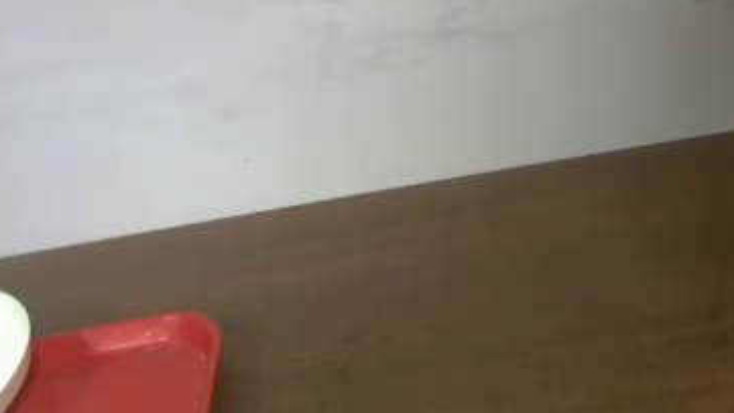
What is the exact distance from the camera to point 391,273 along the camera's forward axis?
49.1cm

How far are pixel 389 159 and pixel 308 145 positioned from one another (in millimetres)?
76

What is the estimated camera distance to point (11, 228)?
0.628 metres

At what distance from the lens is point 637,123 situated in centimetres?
61.8

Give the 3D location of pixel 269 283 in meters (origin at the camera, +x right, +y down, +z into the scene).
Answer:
(-0.074, 0.060, 0.504)

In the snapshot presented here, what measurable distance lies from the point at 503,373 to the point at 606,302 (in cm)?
9.5

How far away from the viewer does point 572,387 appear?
34.8 centimetres

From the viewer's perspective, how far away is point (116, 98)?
1.915ft

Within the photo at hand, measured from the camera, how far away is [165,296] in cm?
51.4

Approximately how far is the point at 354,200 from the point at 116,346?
25.7cm

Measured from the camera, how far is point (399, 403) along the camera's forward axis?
1.183 ft

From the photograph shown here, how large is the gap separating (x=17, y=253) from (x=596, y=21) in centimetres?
57.3

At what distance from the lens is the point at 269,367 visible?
410mm

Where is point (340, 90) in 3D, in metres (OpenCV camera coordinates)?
(-0.022, -0.100, 0.591)

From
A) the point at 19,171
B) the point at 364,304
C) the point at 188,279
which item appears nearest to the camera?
the point at 364,304

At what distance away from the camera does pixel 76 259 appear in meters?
0.606

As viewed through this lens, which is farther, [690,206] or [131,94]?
[131,94]

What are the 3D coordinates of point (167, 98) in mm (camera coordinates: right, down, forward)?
(-171, -92, 586)

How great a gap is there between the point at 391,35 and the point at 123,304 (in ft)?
1.018

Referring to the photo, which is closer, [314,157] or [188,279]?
[188,279]

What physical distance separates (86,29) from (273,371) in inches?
13.23

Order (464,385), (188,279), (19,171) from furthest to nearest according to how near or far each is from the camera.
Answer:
(19,171), (188,279), (464,385)
